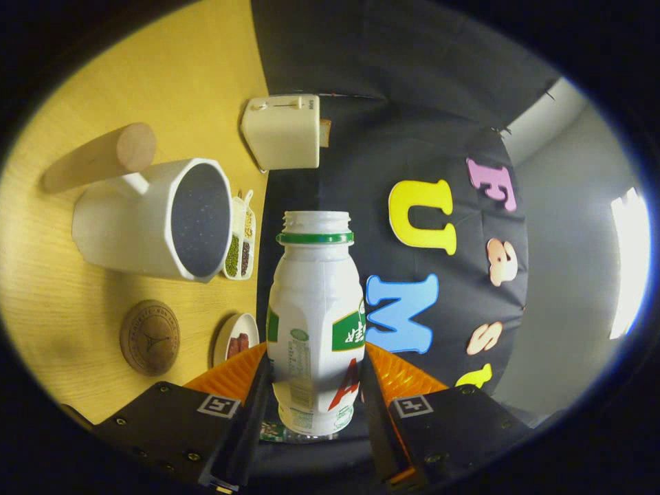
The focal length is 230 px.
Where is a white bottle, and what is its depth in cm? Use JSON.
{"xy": [315, 332], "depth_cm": 9.6}
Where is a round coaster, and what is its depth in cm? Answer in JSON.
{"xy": [150, 327], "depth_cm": 14.7}
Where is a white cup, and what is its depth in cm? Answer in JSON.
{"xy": [150, 224], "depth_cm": 6.5}
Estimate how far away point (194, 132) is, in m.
0.217
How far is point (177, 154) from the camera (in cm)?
19.2
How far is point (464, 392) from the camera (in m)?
0.062
